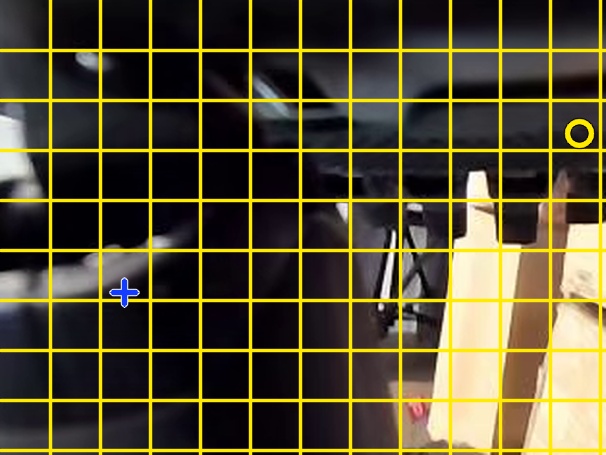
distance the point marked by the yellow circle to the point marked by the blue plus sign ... 0.051 metres.
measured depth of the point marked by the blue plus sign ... 0.053 metres.
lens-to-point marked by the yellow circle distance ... 0.065 metres.
